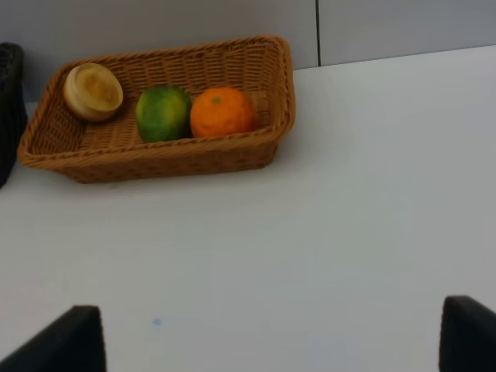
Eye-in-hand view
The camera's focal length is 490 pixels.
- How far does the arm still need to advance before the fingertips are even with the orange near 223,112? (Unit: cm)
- Approximately 42.2 cm
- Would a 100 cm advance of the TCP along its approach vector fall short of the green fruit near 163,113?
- No
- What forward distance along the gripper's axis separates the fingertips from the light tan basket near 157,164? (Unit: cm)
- Approximately 41.0 cm
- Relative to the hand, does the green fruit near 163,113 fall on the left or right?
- Left
